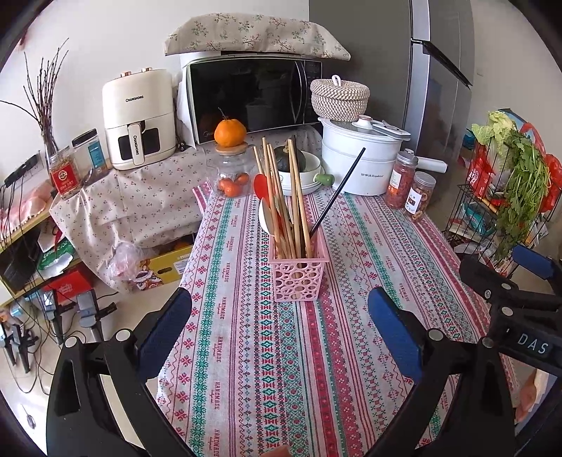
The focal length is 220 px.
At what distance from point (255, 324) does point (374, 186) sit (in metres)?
0.439

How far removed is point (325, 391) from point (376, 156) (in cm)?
48.5

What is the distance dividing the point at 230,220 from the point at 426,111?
0.709m

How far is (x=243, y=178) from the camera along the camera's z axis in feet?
1.920

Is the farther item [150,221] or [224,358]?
[150,221]

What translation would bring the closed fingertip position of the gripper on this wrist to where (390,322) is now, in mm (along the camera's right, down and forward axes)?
(49, 7, -48)

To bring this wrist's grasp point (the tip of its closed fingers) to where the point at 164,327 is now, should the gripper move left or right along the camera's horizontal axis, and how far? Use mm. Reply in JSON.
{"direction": "left", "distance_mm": 49}

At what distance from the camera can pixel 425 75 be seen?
0.434 metres

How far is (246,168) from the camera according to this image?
21.65 inches

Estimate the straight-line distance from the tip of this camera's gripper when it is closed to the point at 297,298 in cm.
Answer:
20.9

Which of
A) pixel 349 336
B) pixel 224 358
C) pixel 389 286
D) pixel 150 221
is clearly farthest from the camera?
pixel 150 221

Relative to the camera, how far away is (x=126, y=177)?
19.99 inches

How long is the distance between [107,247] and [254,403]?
674mm

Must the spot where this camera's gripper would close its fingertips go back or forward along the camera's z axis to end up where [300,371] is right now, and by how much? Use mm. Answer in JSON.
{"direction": "forward", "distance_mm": 111}

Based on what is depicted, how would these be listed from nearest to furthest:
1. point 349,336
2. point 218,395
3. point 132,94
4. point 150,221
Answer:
point 218,395 < point 349,336 < point 132,94 < point 150,221

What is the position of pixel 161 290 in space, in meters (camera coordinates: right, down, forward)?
(-0.434, 0.220, 0.679)

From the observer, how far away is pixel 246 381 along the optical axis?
23.0cm

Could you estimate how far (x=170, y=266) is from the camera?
26.38 inches

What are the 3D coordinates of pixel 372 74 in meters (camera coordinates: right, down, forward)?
(0.341, -0.575, 0.597)

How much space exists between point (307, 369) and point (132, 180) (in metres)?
0.639

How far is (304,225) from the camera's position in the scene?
0.305 meters

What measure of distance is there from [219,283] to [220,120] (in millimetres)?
450

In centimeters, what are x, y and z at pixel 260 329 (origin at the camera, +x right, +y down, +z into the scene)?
(-2.9, 14.5, 29.2)

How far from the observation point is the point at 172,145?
57.9 centimetres

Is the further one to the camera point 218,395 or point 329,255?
point 329,255

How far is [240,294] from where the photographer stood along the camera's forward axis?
0.341m

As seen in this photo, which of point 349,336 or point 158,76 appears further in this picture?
point 158,76
